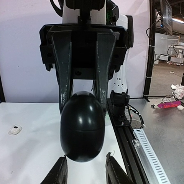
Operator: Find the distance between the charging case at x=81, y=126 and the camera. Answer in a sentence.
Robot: The charging case at x=81, y=126 appears at a camera distance of 6.4 centimetres.
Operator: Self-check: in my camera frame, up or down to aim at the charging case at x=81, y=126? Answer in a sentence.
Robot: To point right at the charging case at x=81, y=126, the image-frame shift for the gripper is up.
